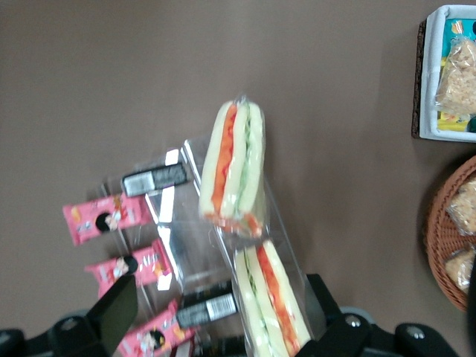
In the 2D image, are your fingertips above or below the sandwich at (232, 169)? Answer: Below.
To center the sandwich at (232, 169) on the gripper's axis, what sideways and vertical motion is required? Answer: Right by 0.001 metres, up by 0.048 metres.
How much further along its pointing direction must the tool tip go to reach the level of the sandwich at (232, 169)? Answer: ~0.110 metres.
